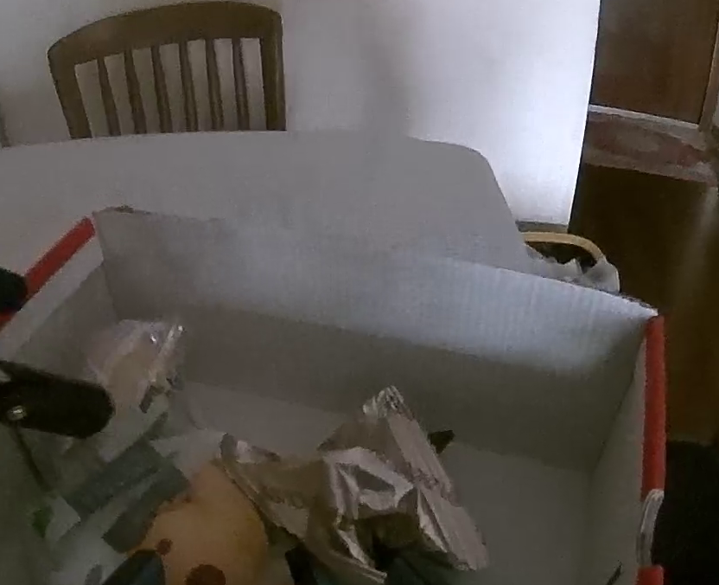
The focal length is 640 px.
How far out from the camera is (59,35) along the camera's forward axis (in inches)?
47.87

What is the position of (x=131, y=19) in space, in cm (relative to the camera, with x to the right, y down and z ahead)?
(-41.8, -55.1, 112.9)

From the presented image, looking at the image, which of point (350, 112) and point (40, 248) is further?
point (350, 112)

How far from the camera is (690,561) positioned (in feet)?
2.004

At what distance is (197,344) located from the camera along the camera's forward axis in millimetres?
348

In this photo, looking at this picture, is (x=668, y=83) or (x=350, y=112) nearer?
(x=350, y=112)

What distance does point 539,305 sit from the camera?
0.271 meters

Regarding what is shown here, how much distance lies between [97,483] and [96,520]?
16mm

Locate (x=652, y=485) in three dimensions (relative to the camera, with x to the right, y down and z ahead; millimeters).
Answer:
(94, 56, 183)

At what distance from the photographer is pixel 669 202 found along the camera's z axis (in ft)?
7.360

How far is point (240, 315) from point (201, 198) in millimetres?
257

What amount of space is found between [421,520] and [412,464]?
0.103ft

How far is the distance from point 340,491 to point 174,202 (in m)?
0.389

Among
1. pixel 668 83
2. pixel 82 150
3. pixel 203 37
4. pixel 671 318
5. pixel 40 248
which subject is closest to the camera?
pixel 40 248

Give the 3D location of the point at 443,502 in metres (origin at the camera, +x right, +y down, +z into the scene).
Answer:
(0.034, 0.080, 0.241)

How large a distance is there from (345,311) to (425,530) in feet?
0.388

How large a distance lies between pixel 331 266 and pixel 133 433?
0.115m

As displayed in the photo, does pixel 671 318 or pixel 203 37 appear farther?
pixel 671 318

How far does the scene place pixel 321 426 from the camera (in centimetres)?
34.1

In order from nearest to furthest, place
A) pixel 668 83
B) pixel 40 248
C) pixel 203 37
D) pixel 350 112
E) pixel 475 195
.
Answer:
pixel 40 248 → pixel 475 195 → pixel 203 37 → pixel 350 112 → pixel 668 83

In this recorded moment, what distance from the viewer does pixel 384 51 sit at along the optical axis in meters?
1.242

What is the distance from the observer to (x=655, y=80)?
2758mm

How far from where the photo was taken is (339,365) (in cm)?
32.8
